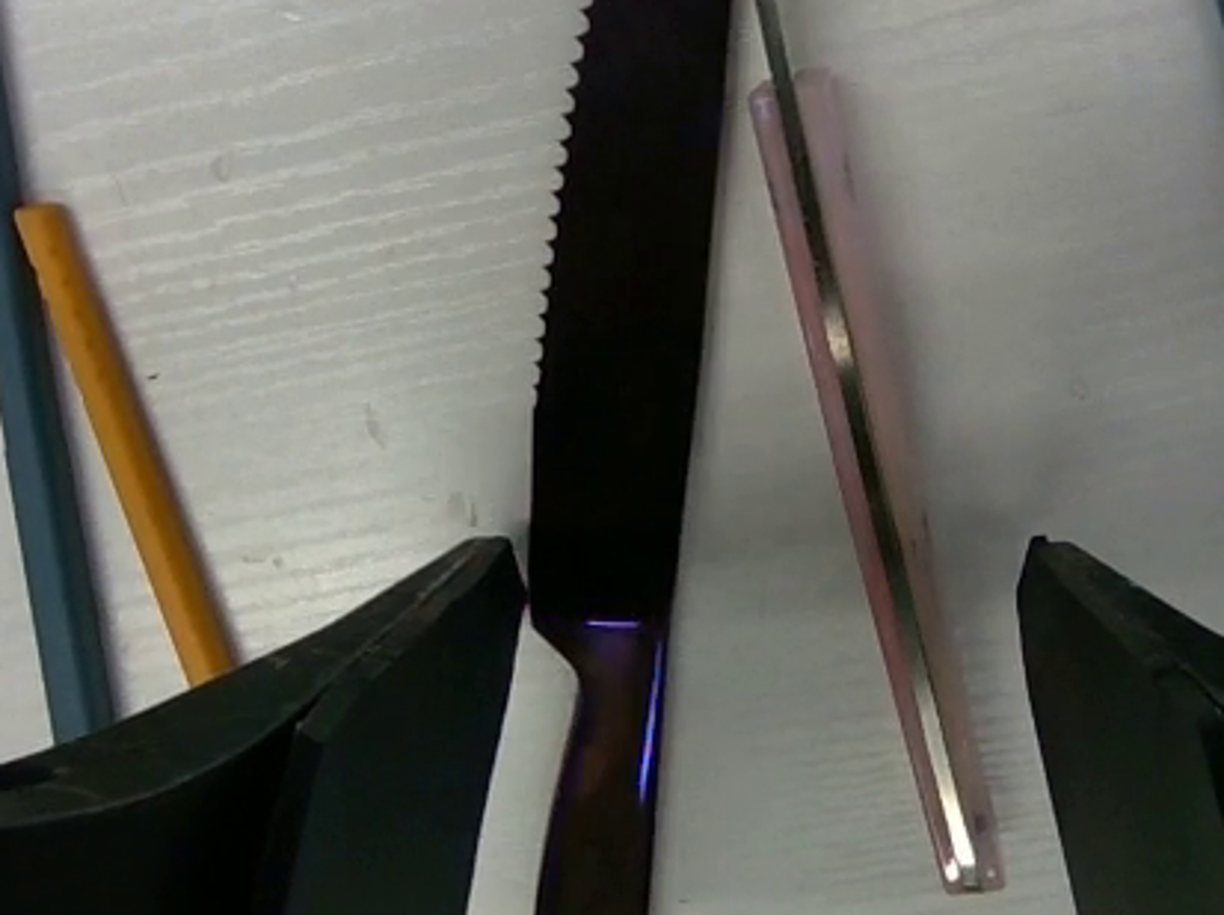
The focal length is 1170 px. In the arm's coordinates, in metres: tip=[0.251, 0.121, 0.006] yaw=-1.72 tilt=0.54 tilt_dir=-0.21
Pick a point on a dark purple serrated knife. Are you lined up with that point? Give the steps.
Dark purple serrated knife: pixel (626, 321)
Where the gripper would land: (762, 548)
Offset right in the picture: about -0.016 m
Offset up in the picture: about 0.032 m
Picture right, in the arm's axes = (cos(yaw), sin(yaw)) = (cos(-1.72), sin(-1.72)) = (-0.149, -0.989)
Picture up, in the arm's axes = (-sin(yaw), cos(yaw)) = (0.989, -0.149)
Move = offset right * picture right + offset up * picture up = -0.016 * (-0.149, -0.989) + 0.032 * (0.989, -0.149) = (0.034, 0.011) m
New position = tip + move = (0.251, 0.121) + (0.034, 0.011) = (0.285, 0.132) m
Length of the move = sqrt(0.034^2 + 0.011^2) = 0.036 m
Lined up (within 0.02 m)? 0.036 >= 0.02, so no
